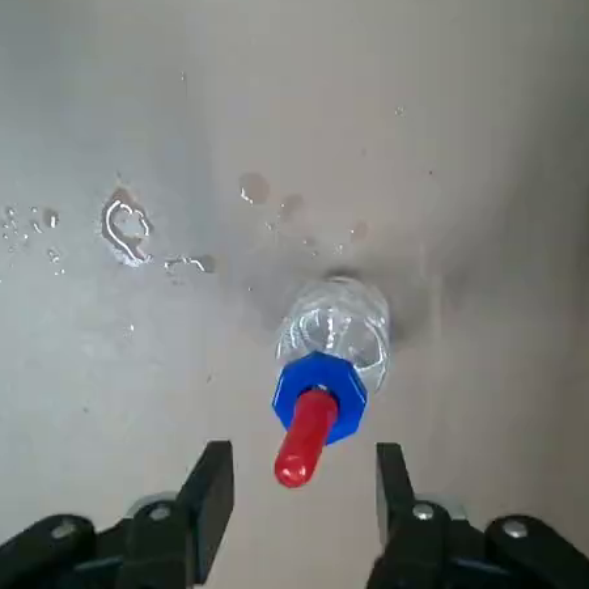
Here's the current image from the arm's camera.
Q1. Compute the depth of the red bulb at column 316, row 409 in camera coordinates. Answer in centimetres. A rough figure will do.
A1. Approximately 18 cm

